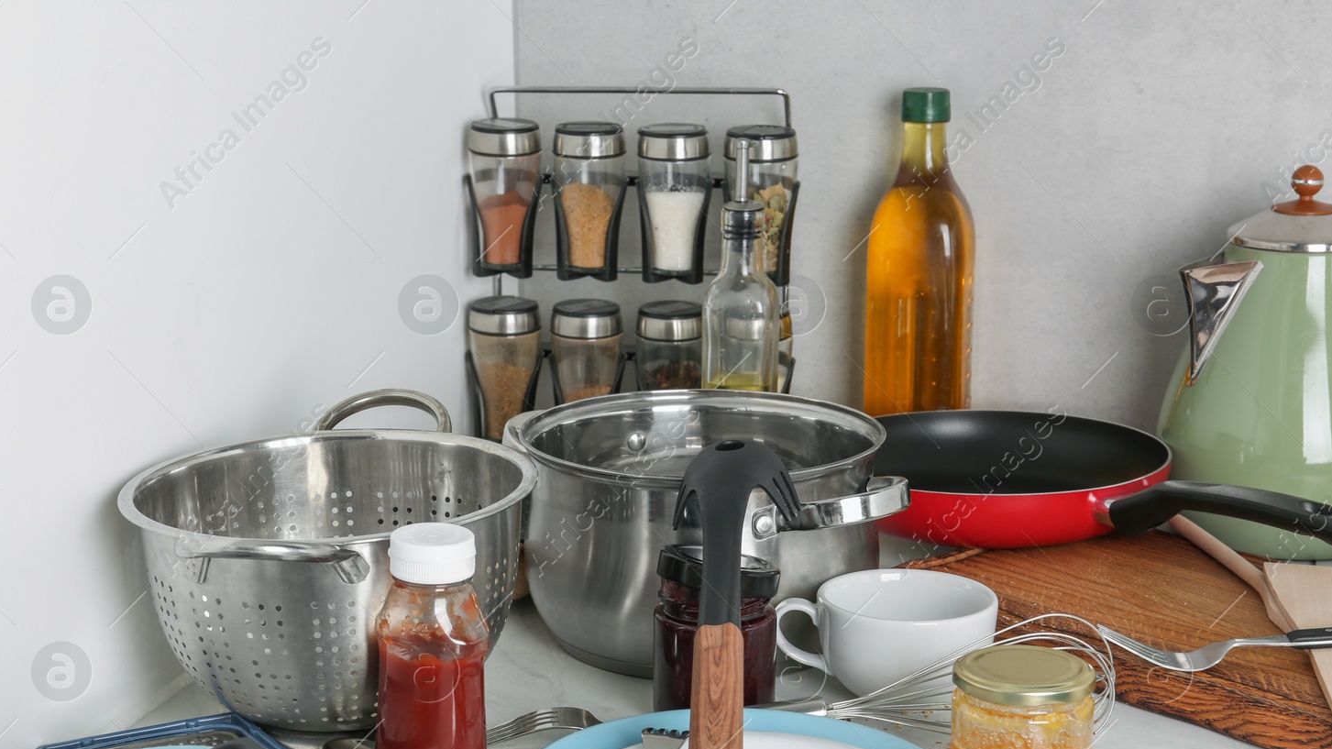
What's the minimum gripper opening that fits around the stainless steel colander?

Approx. 0.24 meters.

